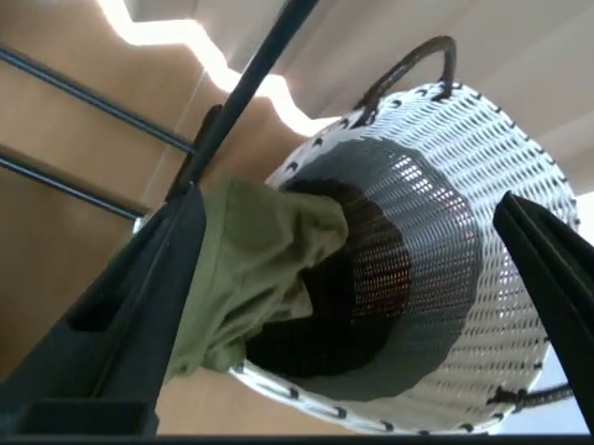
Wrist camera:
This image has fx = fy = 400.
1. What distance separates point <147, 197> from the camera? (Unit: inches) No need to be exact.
27 in
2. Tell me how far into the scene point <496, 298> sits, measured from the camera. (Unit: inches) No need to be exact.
21 in
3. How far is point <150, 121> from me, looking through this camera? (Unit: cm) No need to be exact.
70 cm
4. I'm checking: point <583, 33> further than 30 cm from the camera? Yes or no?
yes
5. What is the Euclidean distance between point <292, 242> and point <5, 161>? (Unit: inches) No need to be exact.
21 in
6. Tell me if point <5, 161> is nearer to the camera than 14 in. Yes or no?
no
